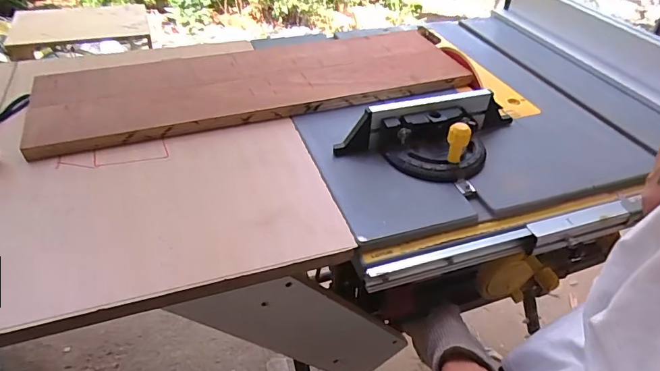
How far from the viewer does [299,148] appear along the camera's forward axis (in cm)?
59.6

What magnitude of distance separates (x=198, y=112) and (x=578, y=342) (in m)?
0.499

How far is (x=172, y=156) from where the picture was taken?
0.564 m

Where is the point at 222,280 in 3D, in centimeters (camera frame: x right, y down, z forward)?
(-10.3, 9.1, 43.4)

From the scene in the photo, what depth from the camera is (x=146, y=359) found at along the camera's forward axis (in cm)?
117.3

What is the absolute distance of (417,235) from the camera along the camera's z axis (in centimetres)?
50.4

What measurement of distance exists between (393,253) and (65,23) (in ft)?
4.838

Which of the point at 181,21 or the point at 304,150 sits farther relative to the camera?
the point at 181,21

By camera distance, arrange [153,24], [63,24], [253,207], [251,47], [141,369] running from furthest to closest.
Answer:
1. [153,24]
2. [63,24]
3. [141,369]
4. [251,47]
5. [253,207]

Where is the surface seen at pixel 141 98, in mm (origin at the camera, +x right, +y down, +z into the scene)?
(-252, -117, 609)

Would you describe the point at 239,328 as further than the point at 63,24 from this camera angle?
No

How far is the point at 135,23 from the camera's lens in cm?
155.8

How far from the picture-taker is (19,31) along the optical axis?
1398mm

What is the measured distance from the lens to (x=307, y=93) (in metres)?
0.662

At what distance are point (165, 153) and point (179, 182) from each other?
0.059m

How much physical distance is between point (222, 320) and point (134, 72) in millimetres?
382

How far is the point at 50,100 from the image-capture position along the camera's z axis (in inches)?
23.31

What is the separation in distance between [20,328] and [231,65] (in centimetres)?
45.3

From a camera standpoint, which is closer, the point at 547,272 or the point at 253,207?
the point at 253,207

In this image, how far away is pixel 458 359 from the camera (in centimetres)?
45.5

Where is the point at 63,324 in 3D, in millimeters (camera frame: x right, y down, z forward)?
(-229, 120, 391)

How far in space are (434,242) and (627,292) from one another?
0.217m

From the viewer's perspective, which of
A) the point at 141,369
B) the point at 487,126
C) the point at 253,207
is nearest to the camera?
the point at 253,207
